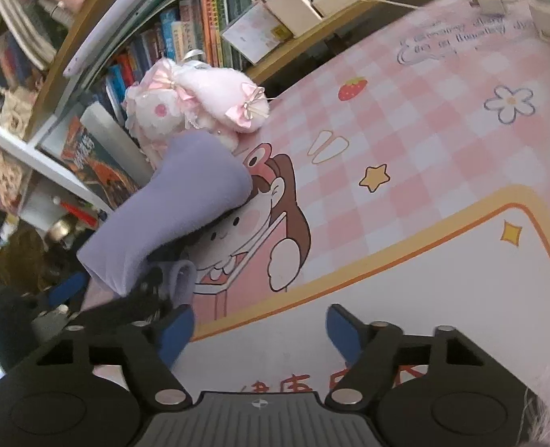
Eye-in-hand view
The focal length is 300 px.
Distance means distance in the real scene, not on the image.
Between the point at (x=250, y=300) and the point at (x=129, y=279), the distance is 4.7 inches.
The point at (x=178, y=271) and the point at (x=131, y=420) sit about 10.6 inches from each other.
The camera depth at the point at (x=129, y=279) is 10.1 inches.
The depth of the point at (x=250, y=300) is 9.4 inches.
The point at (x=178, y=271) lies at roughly 11.9 inches from the camera.
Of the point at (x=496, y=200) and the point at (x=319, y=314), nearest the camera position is the point at (x=496, y=200).
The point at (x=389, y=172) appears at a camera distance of 8.2 inches.
